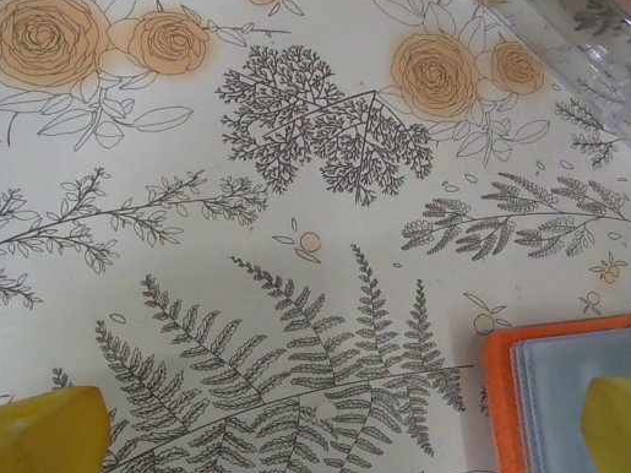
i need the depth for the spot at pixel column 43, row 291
6.0 inches
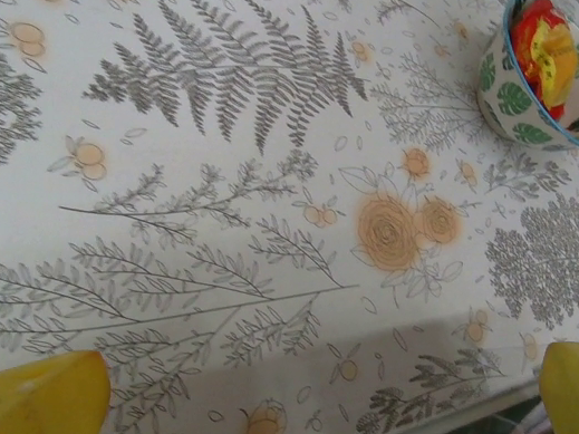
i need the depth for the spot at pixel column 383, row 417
8.1 inches
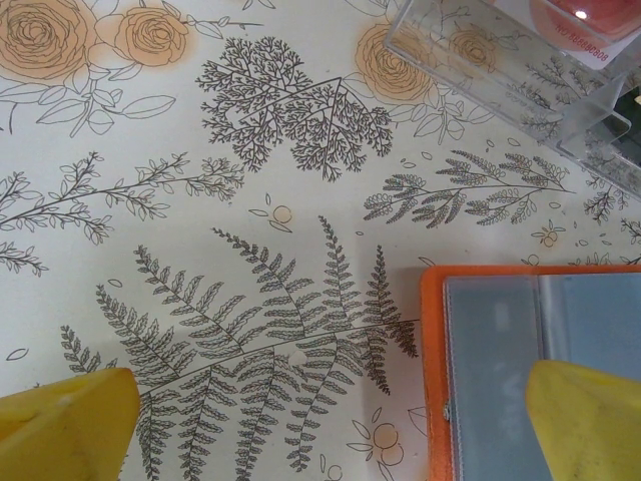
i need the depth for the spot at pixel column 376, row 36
7.1 inches
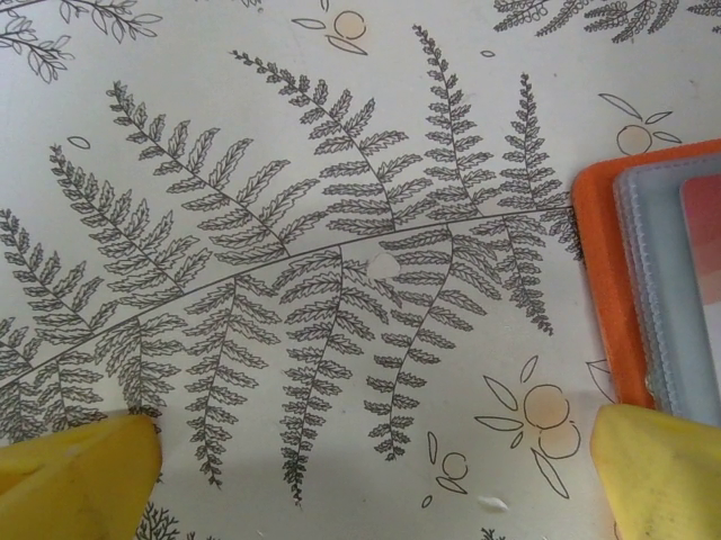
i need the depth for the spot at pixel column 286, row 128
4.0 inches
